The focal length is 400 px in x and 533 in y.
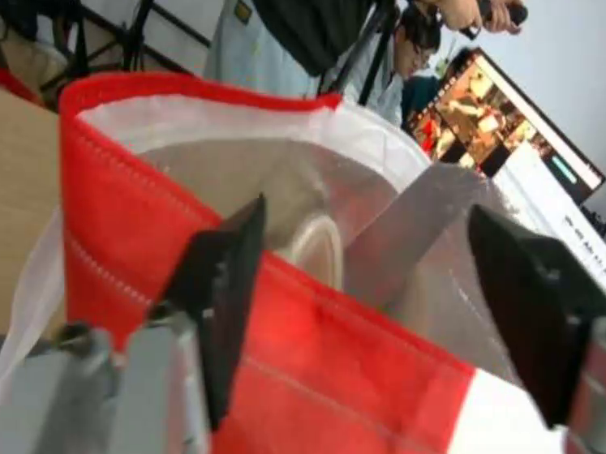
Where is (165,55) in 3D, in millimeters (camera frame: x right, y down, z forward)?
(-893, -851, 2671)

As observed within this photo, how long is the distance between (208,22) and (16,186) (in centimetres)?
249.9

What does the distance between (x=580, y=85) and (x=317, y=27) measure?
3.86m

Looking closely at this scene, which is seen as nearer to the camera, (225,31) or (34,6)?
(225,31)

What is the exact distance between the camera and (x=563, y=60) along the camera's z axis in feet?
11.29

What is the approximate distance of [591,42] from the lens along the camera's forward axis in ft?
11.20

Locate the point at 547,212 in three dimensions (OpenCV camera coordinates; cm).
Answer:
(21.9, -1.0, 33.2)

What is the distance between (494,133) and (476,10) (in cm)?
42.0

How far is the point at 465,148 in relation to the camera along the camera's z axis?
55.36 inches

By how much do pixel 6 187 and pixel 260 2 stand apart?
682 mm

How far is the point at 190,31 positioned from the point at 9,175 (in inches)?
90.67

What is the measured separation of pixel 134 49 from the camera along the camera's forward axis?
1.90m

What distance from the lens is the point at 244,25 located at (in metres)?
0.97

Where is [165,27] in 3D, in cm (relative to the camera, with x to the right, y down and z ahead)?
(-86.6, -95.8, 259.1)

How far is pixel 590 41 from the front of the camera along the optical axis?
11.206 ft

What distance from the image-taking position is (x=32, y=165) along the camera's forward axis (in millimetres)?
444

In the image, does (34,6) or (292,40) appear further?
(34,6)

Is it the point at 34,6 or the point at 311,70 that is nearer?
the point at 311,70

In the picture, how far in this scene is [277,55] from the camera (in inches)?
37.71

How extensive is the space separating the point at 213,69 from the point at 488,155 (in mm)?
934

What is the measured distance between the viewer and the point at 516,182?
34.2 cm
